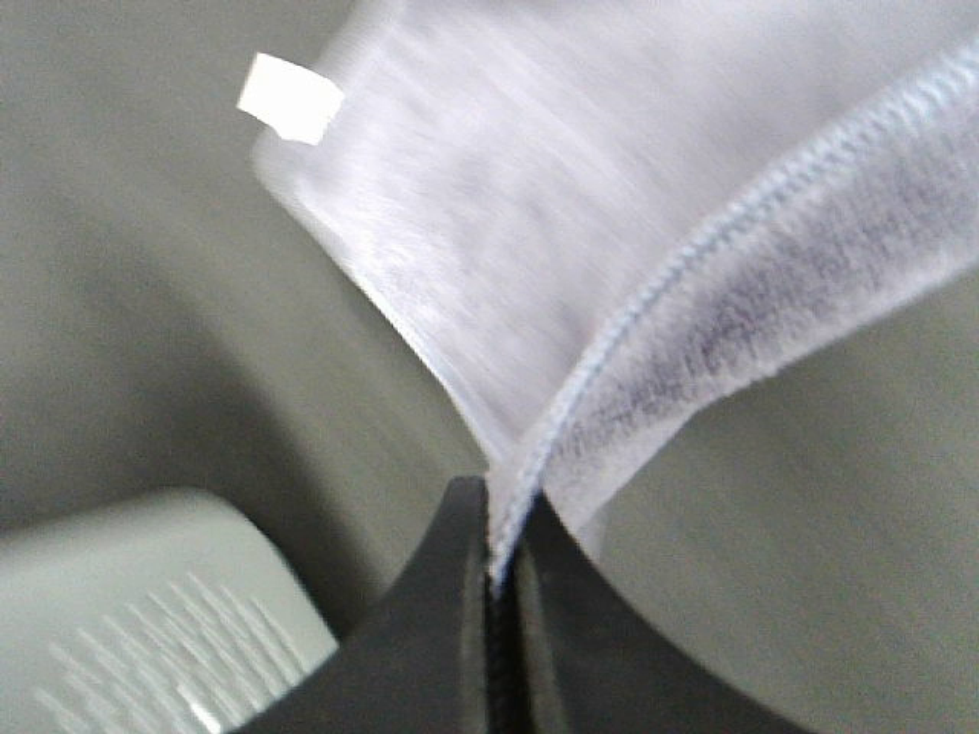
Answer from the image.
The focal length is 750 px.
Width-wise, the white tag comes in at 3.1 centimeters.
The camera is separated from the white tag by 32.2 centimeters.
